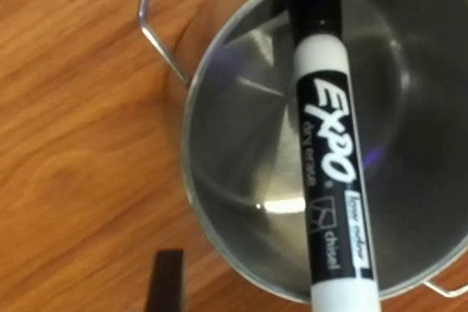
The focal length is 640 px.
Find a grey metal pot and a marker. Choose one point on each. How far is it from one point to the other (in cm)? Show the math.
Grey metal pot: pixel (440, 95), depth ≈ 20.3 cm
Marker: pixel (340, 238), depth ≈ 16.6 cm
Gap across the image ≈ 5.8 cm
Depth gap = 20.3 - 16.6 = 3.7 cm
Distance = √(gap across the image² + depth gap²) = √(5.8² + 3.7²) = 6.9 cm
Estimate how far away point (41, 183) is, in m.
0.223
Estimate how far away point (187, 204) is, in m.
0.238
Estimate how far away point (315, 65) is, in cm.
18.1
